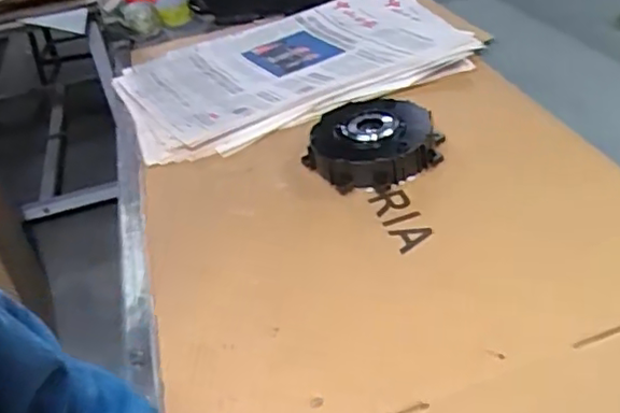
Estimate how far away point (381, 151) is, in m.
0.890
